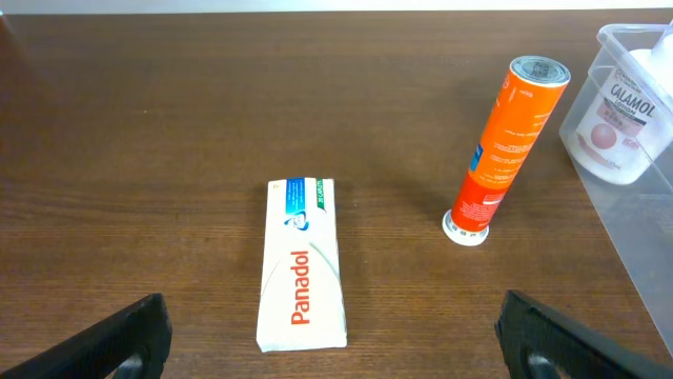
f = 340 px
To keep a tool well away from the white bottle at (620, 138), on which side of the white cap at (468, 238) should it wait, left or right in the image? left
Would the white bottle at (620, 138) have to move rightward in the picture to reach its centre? no
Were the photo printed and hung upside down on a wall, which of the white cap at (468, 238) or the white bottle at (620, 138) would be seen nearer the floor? the white bottle
